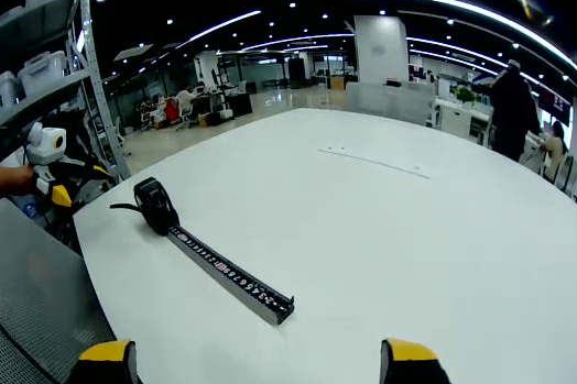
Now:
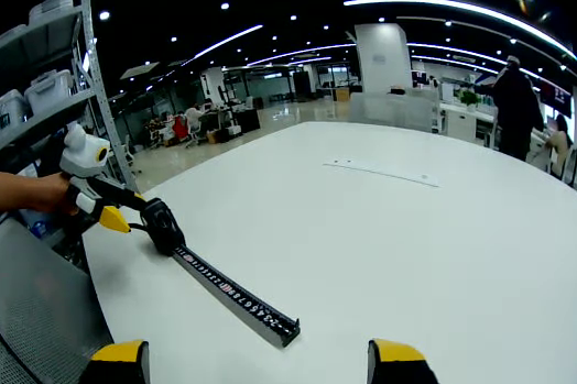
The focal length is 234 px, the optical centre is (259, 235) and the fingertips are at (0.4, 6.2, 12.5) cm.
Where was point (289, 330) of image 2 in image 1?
[284, 307]
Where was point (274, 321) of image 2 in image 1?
[269, 299]
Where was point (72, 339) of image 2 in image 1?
[66, 320]
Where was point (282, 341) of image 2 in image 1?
[277, 318]
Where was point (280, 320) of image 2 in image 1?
[275, 298]
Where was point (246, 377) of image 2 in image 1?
[242, 355]
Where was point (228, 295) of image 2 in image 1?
[223, 273]
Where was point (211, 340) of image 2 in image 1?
[207, 318]
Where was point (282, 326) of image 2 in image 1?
[277, 303]
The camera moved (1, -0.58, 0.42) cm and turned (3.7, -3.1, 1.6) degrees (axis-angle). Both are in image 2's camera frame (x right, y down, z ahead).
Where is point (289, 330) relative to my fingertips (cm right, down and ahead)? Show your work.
Match in image 1: (284, 307)
Lens distortion: too large to triangulate
Depth ≈ 20.4 cm
Right of the camera ≈ 2.8 cm
Down from the camera ≈ 8.9 cm
From the fingertips = (right, down, depth) - fingertips = (2.8, 8.9, 20.4) - (0.4, 6.2, 12.5) = (2.4, 2.7, 7.9) cm
Between the fingers? no
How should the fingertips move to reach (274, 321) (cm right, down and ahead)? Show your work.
Match in image 1: (269, 299)
Lens distortion: small
Without the rotation = (269, 299) rotated by (-3.7, 3.1, -1.6) degrees = (284, 315)
Shift in x = 284 - 274 = 10 px
Pixels from centre = 284 - 259 = 25 px
Depth = (focal length * move right - pixels from centre * move ahead) / shift = (234 * 1 - 25 * 0.42) / 10 = (234 - 10.5) / 10 = 223.5 / 10 = 22.4 cm
Right of the camera ≈ 1.5 cm
Down from the camera ≈ 8.7 cm
From the fingertips = (right, down, depth) - fingertips = (1.5, 8.7, 22.4) - (0.4, 6.2, 12.5) = (1.1, 2.5, 9.9) cm
Between the fingers? no
